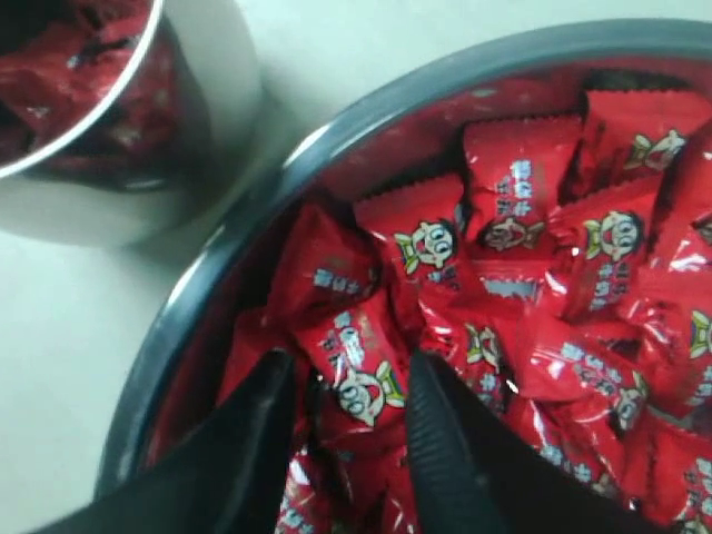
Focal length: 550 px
1. State the position of the red candy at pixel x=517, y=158 relative to the fingertips of the gripper as x, y, z values in millimetres, with the camera axes being x right, y down, z forward.
(40, -53, 13)
